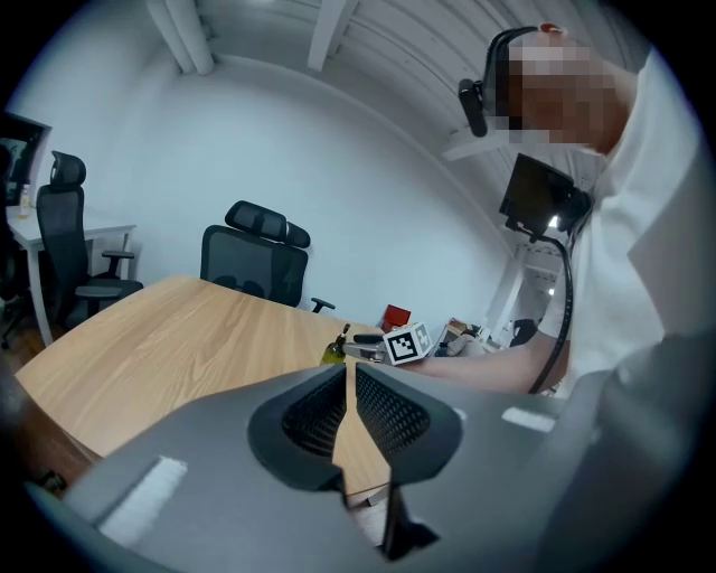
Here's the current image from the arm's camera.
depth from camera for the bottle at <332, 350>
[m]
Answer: 0.394 meters.
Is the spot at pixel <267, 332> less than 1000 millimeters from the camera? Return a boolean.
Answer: True
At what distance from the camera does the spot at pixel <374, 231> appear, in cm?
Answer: 153.2 centimeters.
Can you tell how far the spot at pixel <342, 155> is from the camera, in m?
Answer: 1.216 meters.
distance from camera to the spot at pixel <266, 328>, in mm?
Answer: 543 millimeters.
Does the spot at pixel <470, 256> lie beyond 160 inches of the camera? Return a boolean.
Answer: False
